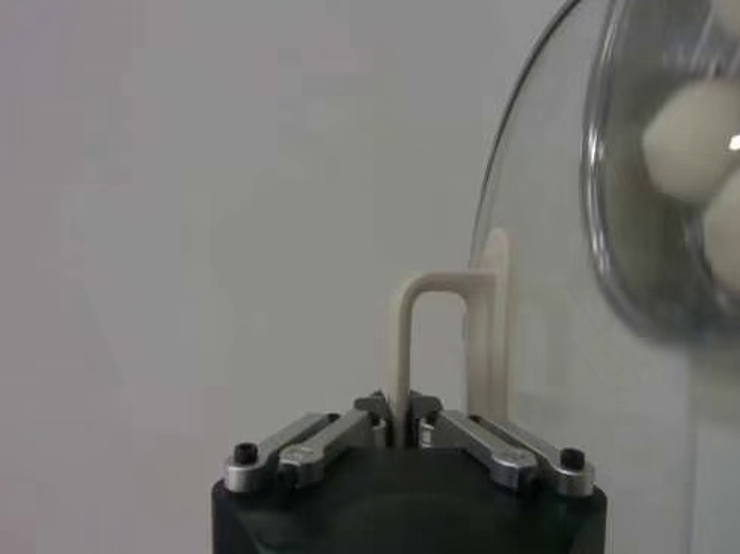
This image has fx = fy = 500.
Q: Could you estimate how far point (118, 65) is from the camera, in m?
A: 0.589 m
Q: Quick one: depth of point (262, 152), in m?
A: 0.569 m
Q: Measure the straight-line distance from point (489, 103) to point (272, 85). (in m)
A: 0.247 m
Q: Please compute the straight-line distance between point (262, 152) and point (184, 505). (in m)
A: 0.409 m
Q: How much distance separates the camera from point (190, 63), in m?
A: 0.577 m
Q: Give an estimate of the distance between point (342, 407) and point (118, 65). (in m)
A: 0.480 m
